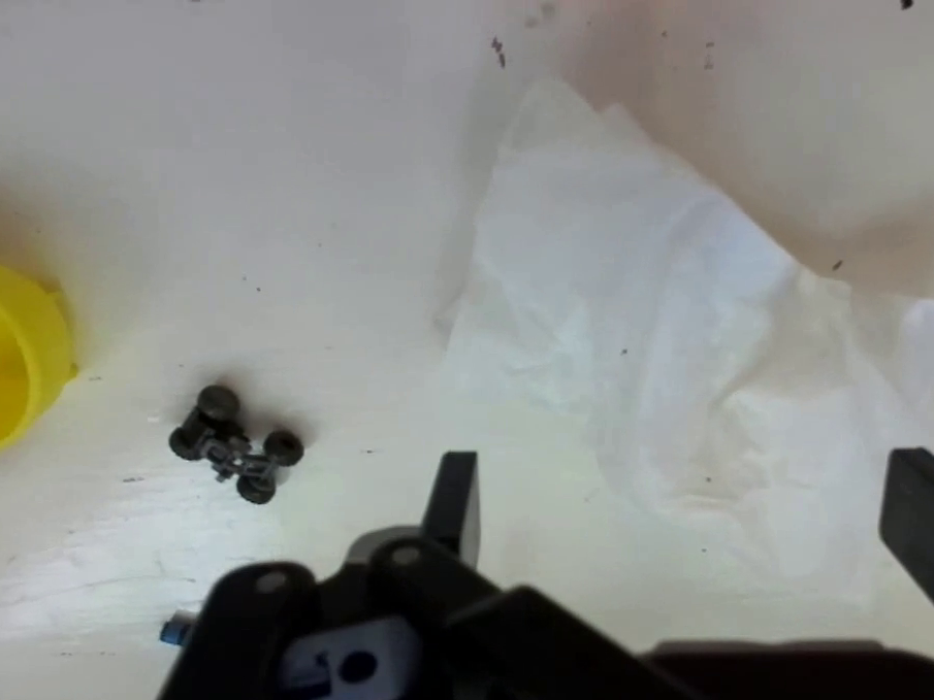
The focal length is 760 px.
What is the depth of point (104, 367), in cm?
25.9
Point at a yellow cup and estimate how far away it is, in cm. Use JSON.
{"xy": [34, 352], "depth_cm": 22.1}
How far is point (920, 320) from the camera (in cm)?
24.4
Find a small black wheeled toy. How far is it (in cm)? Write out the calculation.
Position in the image: (233, 443)
Endpoints: (189, 412), (278, 473)
Span in the image = sqrt((278 - 189)^2 + (473 - 412)^2) = 108 px
Actual span: about 3.5 cm
Depth = focal length * actual span / span in the image = 760 * 3.5 / 108 = 24.6 cm
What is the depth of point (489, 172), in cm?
23.2
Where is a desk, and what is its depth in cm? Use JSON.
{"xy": [311, 186], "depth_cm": 23.5}
